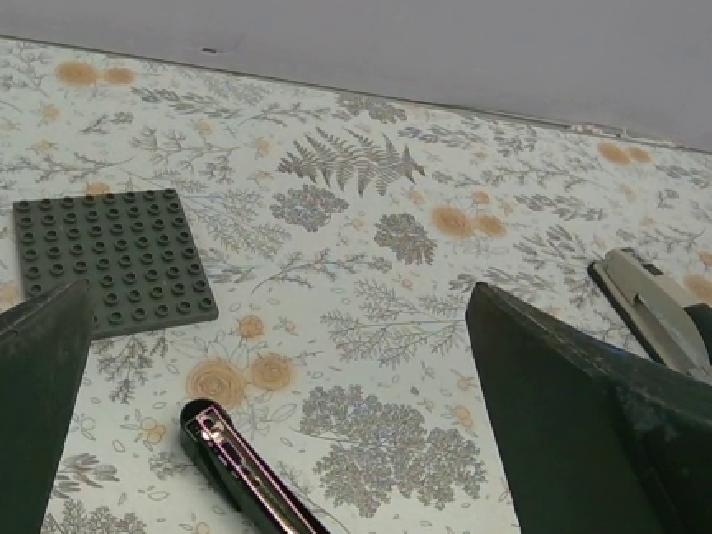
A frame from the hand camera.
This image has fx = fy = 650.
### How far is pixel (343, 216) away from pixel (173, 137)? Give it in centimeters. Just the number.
17.2

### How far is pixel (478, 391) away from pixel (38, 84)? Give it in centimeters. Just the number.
46.9

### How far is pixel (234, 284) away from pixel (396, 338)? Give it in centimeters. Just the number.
13.1

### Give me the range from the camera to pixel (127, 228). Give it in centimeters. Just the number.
47.9

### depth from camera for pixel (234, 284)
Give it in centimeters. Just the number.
49.1

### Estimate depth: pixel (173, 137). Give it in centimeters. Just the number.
57.4

